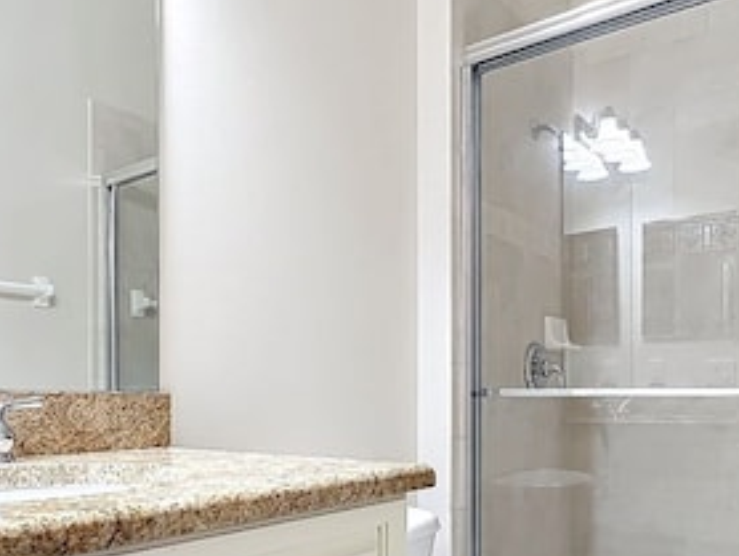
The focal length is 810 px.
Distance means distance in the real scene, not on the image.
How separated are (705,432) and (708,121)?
793 mm

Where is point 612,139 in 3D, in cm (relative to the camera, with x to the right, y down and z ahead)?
(65, -36, 233)

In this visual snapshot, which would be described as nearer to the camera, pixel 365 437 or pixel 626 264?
pixel 365 437

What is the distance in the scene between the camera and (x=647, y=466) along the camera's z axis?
86.3 inches

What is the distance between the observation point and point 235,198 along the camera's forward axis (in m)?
1.53

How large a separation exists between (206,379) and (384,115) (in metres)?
0.82

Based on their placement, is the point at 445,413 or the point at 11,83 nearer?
the point at 11,83

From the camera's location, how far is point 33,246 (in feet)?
4.05

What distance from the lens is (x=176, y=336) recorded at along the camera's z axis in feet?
4.59

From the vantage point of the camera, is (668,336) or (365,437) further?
(668,336)

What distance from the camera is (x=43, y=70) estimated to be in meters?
1.28

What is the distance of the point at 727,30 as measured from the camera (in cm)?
209

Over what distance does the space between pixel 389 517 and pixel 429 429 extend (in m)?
1.02

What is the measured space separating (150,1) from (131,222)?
0.39 m

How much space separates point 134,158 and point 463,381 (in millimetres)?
966

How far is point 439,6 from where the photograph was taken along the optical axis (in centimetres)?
206

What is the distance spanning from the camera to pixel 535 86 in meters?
2.21

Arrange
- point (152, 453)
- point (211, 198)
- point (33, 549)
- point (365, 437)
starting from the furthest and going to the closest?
point (365, 437) → point (211, 198) → point (152, 453) → point (33, 549)

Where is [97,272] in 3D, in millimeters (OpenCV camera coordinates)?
(-448, -4, 1307)

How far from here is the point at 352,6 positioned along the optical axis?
73.9 inches

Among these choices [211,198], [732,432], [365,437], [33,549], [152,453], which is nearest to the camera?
[33,549]

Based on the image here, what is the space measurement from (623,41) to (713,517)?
126 centimetres

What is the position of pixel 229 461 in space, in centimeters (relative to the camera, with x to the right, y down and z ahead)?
(-19, 25, 108)
